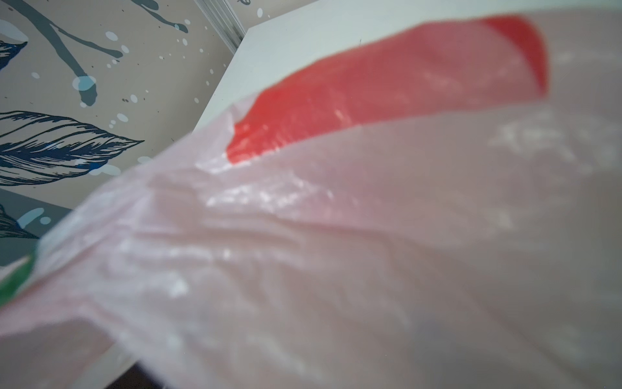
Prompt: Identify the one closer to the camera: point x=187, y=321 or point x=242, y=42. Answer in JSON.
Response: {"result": "point x=187, y=321"}

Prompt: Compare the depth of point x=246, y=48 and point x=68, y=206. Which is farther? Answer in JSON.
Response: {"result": "point x=246, y=48"}

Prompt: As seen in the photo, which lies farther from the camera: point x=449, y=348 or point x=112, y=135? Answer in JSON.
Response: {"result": "point x=112, y=135"}

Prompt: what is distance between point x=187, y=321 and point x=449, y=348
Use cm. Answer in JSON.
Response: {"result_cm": 18.0}

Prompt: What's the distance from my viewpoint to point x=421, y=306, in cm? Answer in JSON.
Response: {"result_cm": 13.5}

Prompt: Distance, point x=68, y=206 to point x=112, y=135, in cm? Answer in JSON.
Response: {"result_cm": 12.1}

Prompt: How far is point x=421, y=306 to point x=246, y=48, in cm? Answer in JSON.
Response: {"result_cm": 52.1}

